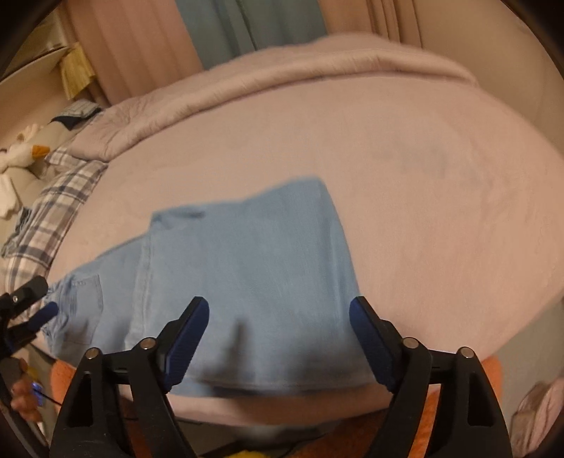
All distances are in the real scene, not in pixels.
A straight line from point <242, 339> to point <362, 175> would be 20.0 centimetres long.
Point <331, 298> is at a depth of 15.4 centimetres.
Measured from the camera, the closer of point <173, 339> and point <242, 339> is point <173, 339>.
